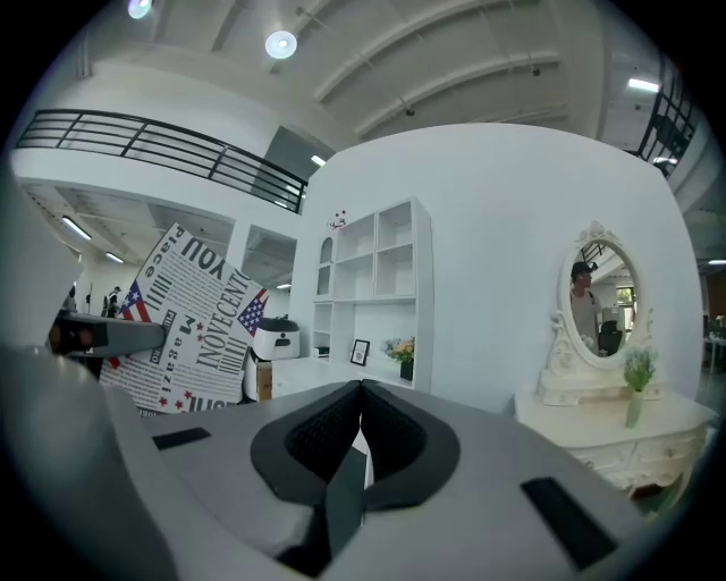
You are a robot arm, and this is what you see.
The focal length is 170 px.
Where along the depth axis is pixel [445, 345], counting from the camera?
Roughly 96.0 centimeters.
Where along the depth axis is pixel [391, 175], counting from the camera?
Roughly 147.2 centimeters.
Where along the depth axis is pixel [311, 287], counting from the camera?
Roughly 206.8 centimeters.
